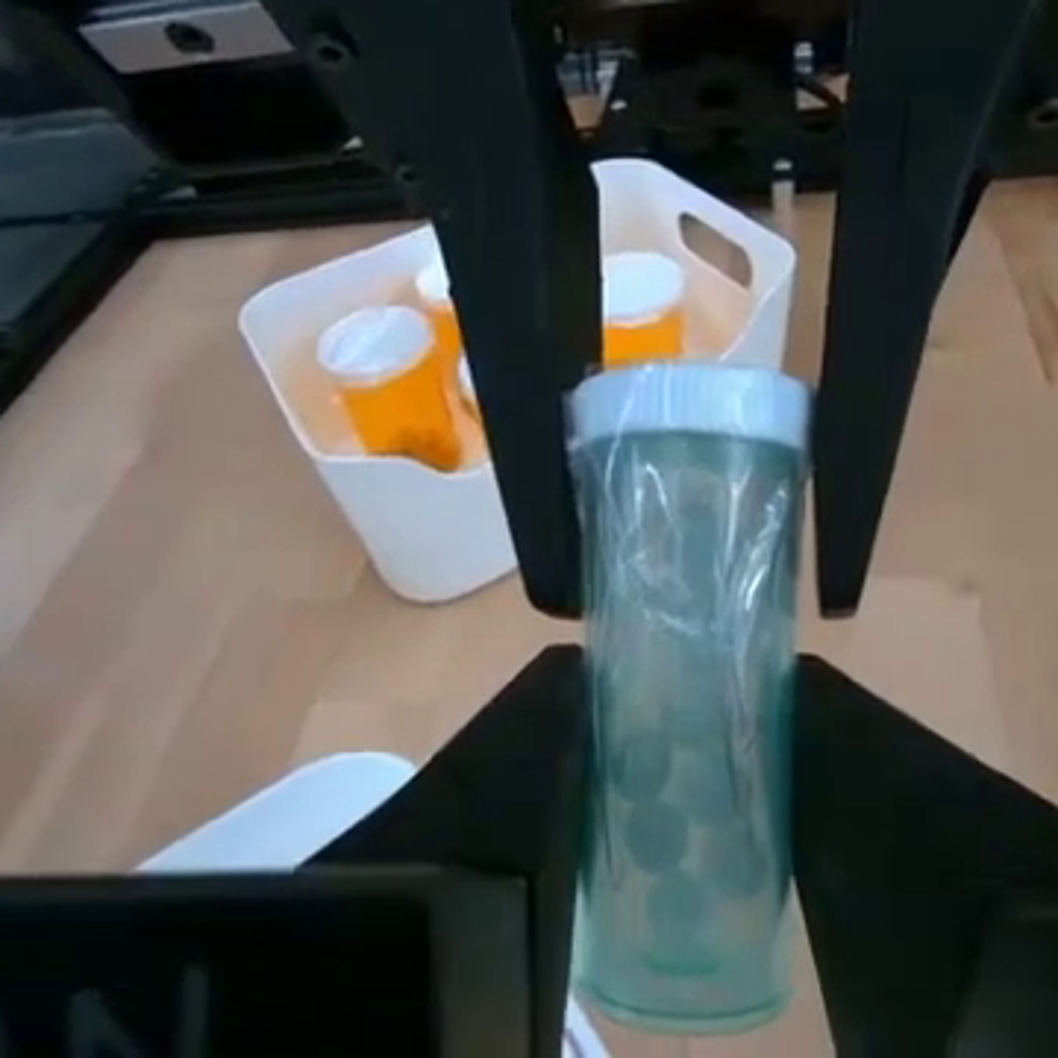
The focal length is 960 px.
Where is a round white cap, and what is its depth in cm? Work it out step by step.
Position in the image: (380, 339)
Edges: (323, 370), (423, 320)
Apparent size = √((423 - 323)² + (370 - 320)²) = 112 px
Actual size ≈ 4.5 cm
Depth = focal length × actual size / apparent size = 960 × 4.5 / 112 = 38.6 cm
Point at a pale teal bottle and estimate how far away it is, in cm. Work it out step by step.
Position in the image: (689, 427)
Edges: (587, 694), (790, 701)
Apparent size = √((790 - 587)² + (701 - 694)²) = 203 px
Actual size ≈ 2.0 cm
Depth = focal length × actual size / apparent size = 960 × 2.0 / 203 = 9.5 cm
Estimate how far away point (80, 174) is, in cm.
291.7
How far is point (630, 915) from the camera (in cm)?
9.3
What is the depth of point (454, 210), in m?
0.105
